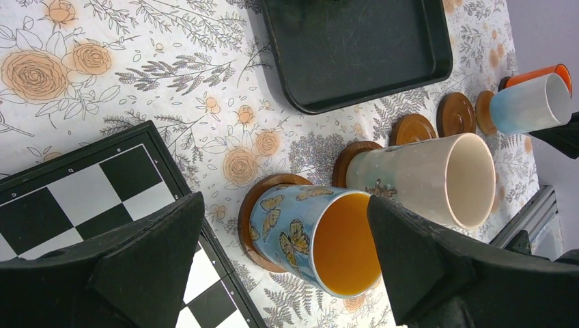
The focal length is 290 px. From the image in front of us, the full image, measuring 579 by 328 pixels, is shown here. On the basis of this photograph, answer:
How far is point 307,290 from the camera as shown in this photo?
0.35m

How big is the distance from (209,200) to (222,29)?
177mm

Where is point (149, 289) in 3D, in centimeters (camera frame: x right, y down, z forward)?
(-4.3, 3.8, 9.0)

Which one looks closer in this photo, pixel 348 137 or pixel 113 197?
pixel 113 197

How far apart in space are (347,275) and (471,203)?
6.31 inches

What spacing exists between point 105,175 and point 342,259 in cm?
20.7

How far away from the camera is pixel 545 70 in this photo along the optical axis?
566mm

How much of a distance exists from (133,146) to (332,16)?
293mm

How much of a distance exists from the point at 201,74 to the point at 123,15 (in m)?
0.08

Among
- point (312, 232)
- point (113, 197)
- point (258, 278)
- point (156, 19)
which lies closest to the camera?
point (312, 232)

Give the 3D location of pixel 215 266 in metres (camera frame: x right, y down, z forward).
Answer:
(-0.071, 0.093, 0.274)

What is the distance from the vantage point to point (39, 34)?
0.23 m

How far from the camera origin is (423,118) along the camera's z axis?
1.517 feet

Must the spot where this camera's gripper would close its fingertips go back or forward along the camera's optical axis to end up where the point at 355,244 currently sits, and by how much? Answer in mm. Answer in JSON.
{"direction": "forward", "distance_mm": 114}

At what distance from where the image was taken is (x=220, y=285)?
276mm

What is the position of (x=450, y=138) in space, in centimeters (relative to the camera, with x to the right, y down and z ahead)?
(15.0, -2.7, 27.4)

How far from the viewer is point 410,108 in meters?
0.46

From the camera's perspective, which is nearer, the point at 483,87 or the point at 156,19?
the point at 156,19

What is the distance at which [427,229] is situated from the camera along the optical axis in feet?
0.33

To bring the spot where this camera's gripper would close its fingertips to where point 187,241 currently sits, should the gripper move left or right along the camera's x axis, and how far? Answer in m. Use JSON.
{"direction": "left", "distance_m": 0.042}

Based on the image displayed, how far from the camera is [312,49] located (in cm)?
36.3

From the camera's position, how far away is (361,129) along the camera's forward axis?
406 millimetres

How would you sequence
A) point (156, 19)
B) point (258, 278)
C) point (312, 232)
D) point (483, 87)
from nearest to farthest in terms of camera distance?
point (312, 232) < point (156, 19) < point (258, 278) < point (483, 87)

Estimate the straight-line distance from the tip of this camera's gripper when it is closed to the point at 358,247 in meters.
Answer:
0.14

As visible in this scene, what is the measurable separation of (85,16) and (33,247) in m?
0.18

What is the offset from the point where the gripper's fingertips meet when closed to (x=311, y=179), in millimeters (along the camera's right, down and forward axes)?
(27, -4, 211)

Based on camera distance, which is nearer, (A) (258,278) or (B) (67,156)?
(B) (67,156)
